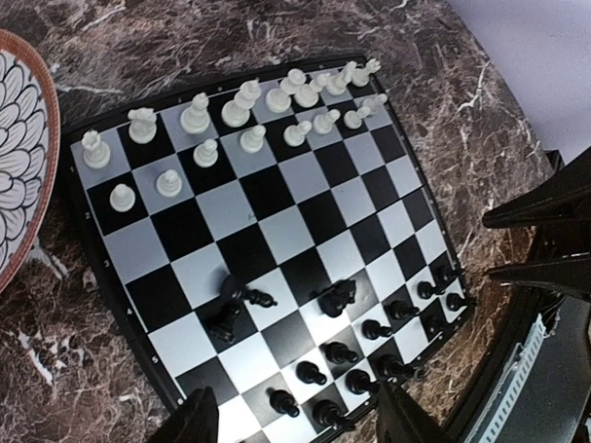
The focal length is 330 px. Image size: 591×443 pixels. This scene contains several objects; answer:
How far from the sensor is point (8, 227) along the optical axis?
153 mm

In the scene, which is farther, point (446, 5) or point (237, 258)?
point (446, 5)

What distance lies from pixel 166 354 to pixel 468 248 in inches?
12.33

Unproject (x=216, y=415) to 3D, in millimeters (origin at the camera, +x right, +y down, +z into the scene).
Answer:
(-25, 62, 93)

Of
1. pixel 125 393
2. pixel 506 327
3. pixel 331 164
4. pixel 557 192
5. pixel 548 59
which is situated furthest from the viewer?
pixel 548 59

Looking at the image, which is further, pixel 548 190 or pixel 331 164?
pixel 331 164

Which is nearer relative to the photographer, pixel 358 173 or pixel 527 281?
pixel 527 281

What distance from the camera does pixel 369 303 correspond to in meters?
0.25

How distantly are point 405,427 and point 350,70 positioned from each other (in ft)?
0.80

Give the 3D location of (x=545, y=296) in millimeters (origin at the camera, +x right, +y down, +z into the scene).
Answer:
(386, 113, 407)

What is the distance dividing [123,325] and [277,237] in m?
0.12

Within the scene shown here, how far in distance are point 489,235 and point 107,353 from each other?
400mm

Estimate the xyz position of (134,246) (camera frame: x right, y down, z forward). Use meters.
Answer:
(-0.097, 0.015, 0.185)

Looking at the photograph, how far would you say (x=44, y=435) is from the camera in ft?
0.48

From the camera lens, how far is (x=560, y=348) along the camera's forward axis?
1.363 feet

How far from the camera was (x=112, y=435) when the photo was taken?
16.9cm

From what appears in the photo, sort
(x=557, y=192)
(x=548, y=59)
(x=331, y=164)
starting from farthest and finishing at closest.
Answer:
1. (x=548, y=59)
2. (x=331, y=164)
3. (x=557, y=192)

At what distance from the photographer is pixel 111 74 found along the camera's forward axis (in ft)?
0.68

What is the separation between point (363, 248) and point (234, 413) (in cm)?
15.2

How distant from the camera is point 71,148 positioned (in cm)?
17.6

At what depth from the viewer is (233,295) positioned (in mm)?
195

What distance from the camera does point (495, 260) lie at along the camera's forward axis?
1.162 feet

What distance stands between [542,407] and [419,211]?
42.9cm
